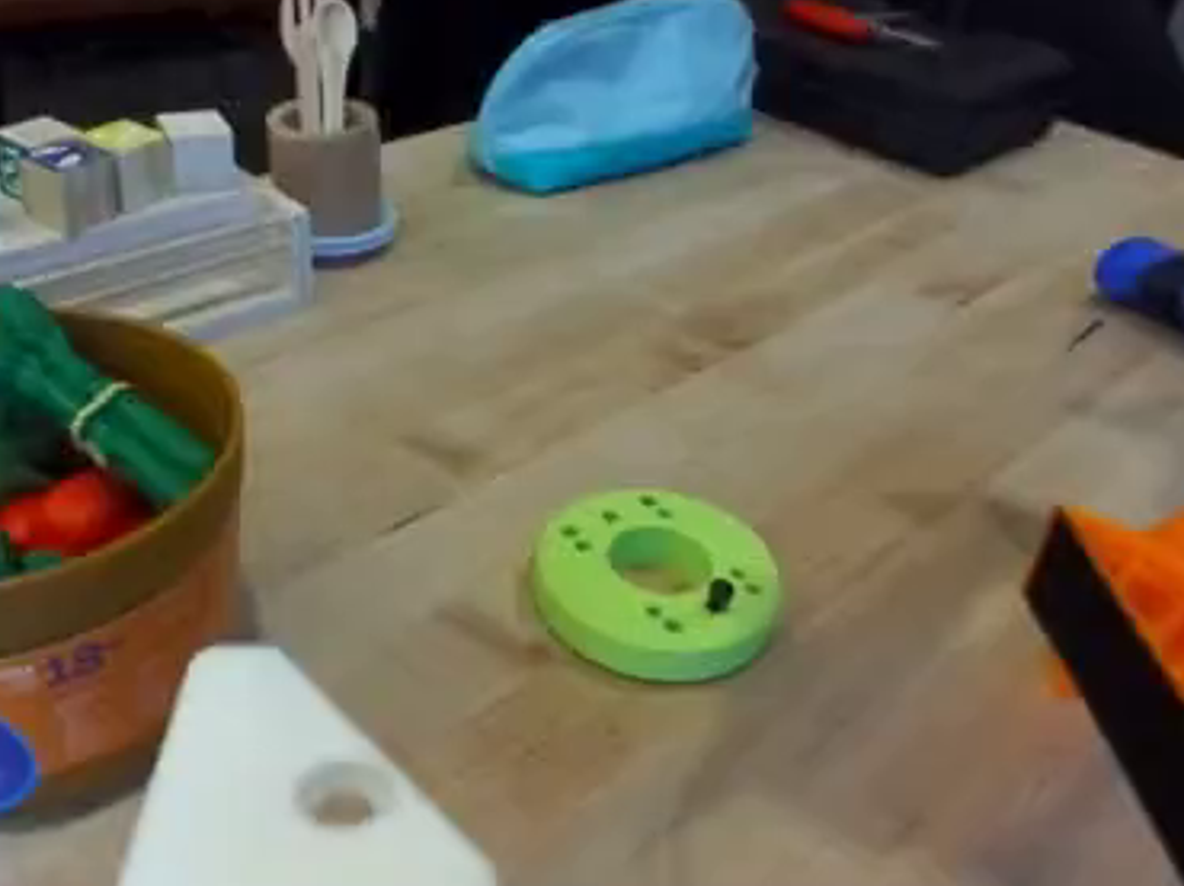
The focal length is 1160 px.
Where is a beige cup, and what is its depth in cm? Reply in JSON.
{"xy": [321, 161], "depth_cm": 59.5}
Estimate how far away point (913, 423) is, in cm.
54.4
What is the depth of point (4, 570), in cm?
32.9
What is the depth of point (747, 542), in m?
0.432
